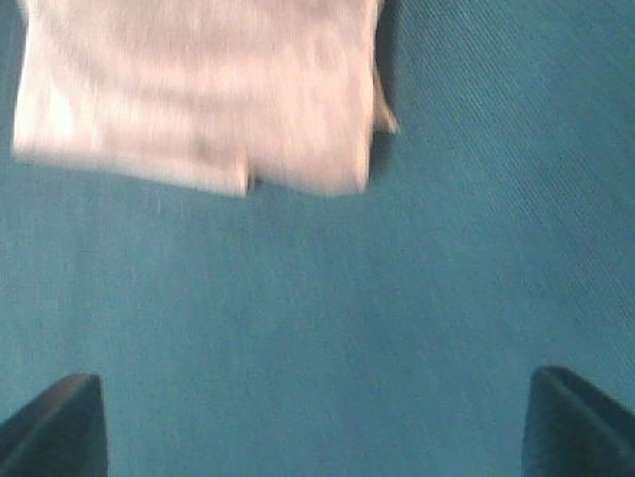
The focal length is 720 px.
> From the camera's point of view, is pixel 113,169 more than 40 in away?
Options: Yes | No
No
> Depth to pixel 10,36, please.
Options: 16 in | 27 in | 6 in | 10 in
16 in
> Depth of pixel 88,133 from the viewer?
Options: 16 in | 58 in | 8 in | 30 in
16 in
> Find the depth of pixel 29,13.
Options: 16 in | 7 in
16 in
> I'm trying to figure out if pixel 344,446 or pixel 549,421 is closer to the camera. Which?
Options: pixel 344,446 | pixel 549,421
pixel 549,421
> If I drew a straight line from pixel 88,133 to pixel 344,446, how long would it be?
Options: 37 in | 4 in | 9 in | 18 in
9 in
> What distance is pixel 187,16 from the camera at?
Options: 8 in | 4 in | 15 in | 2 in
15 in
